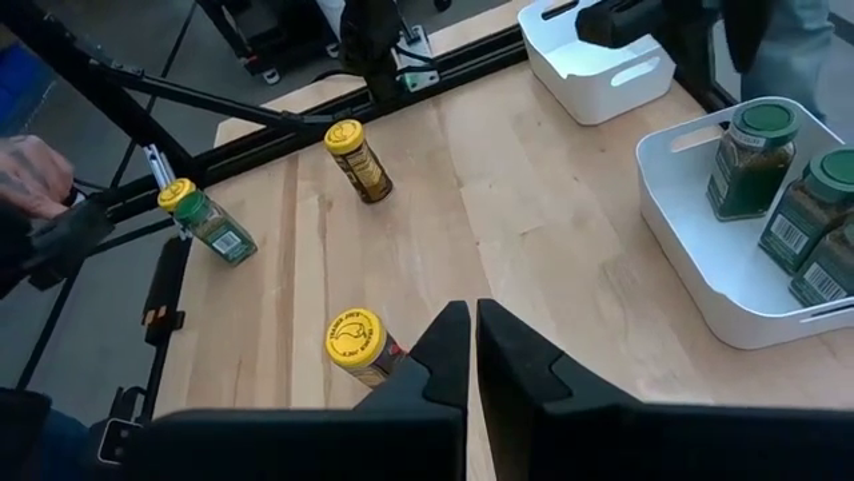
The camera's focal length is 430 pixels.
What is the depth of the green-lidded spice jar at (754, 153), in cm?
36.7
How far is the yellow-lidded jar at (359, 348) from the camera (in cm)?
33.0
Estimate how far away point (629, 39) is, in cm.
28.0
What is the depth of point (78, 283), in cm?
223.0
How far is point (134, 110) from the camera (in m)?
0.618
